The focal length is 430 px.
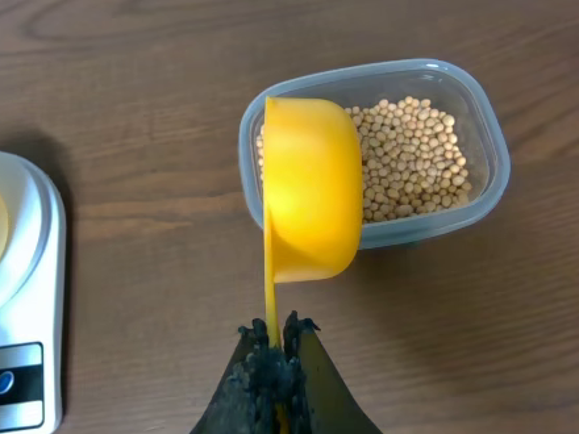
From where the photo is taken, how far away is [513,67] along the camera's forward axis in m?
0.366

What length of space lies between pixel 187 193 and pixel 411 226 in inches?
7.11

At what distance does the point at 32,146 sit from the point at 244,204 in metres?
0.203

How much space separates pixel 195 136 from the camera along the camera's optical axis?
0.361 m

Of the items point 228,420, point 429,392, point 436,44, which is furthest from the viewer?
point 436,44

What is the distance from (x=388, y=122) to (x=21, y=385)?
31.0 cm

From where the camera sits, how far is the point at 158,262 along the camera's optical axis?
32.3 cm

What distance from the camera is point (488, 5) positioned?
1.281 feet

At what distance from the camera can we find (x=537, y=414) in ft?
0.902

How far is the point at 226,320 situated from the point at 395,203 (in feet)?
0.468

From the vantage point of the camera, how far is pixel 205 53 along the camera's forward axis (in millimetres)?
391

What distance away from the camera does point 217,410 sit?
64mm

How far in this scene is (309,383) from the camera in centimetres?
6.9

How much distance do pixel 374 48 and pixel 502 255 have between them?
0.206 meters

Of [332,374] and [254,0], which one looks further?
[254,0]

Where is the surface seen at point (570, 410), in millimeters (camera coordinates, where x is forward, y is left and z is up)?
(275, -174, -120)

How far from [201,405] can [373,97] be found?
243 mm

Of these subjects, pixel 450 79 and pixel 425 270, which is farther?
pixel 425 270

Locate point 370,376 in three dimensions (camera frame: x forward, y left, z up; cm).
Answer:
(28.8, -5.3, -10.6)

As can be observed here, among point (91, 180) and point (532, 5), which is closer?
point (91, 180)

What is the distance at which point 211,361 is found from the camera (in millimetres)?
296

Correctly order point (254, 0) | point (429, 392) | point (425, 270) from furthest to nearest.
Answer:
point (254, 0), point (425, 270), point (429, 392)

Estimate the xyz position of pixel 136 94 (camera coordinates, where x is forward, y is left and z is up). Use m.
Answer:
(0.379, 0.140, 0.112)
